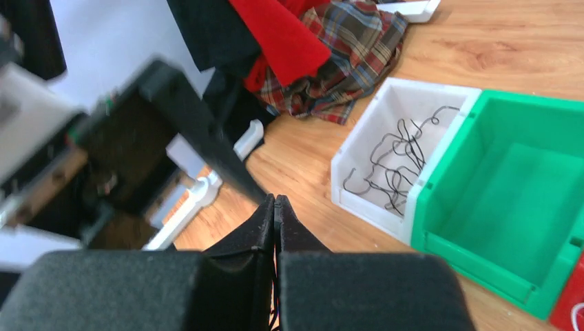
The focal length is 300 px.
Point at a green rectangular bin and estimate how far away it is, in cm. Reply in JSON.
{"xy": [499, 218], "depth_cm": 31.3}
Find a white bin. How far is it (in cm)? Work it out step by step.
Position in the image: (408, 100)
Opposite edges: (362, 219), (426, 83)
Span in pixels = √((426 − 362)² + (219 − 83)²) = 150 px
True span ≈ 18.4 cm
Depth = focal length × true span / span in pixels = 300 × 18.4 / 150 = 36.8 cm
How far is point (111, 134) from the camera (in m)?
0.148
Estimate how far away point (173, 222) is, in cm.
61.7
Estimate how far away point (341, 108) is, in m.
0.520
